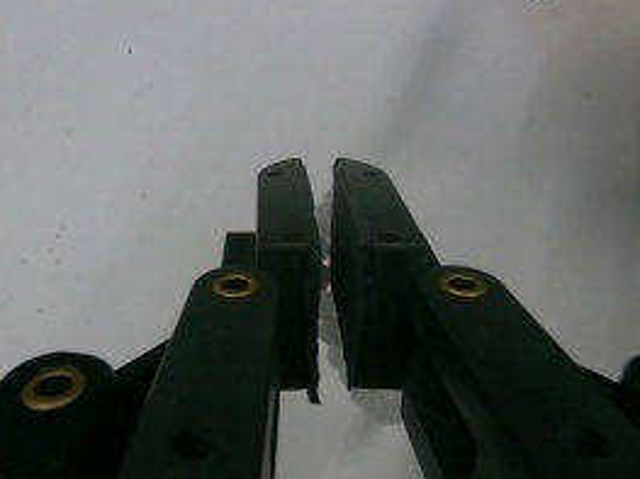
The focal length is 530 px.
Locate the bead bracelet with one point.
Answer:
(324,302)

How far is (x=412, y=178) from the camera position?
19.0 cm

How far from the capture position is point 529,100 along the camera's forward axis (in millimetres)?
210

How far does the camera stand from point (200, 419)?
5.5 centimetres

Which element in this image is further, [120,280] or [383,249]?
[120,280]

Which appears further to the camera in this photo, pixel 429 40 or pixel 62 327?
pixel 429 40

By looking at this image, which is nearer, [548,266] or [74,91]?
[548,266]

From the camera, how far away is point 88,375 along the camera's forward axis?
2.45 inches

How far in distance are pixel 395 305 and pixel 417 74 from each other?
15.3 cm

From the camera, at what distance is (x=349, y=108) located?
205 millimetres

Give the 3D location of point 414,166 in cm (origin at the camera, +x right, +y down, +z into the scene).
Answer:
(3.4, -2.6, 19.3)

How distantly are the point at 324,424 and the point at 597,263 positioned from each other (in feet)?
0.336

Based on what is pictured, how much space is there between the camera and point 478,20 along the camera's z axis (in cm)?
23.3

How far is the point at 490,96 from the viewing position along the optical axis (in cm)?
21.1

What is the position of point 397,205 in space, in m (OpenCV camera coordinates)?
(0.014, -0.006, 0.096)

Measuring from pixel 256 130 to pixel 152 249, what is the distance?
61mm

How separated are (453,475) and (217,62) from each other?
0.611 feet

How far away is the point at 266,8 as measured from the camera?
0.231 m
